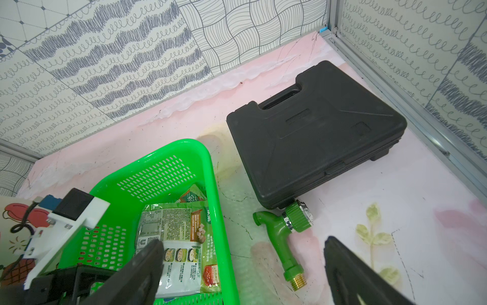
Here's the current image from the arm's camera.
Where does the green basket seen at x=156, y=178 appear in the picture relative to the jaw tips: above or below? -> Above
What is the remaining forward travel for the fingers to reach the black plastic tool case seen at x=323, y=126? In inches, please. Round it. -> 7 inches
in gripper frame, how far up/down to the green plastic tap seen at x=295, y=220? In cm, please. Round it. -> Down by 10 centimetres
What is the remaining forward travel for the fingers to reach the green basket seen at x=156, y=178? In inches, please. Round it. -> 8 inches
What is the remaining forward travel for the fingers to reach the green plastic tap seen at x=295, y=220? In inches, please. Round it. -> 4 inches
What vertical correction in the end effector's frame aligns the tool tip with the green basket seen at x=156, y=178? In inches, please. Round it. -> Down by 4 inches
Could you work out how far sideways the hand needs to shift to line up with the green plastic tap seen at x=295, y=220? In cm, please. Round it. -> Right by 7 centimetres
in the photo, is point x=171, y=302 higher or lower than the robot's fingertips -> Lower
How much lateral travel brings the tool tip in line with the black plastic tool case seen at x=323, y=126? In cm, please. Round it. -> Right by 13 centimetres
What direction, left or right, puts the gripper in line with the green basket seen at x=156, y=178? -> Left
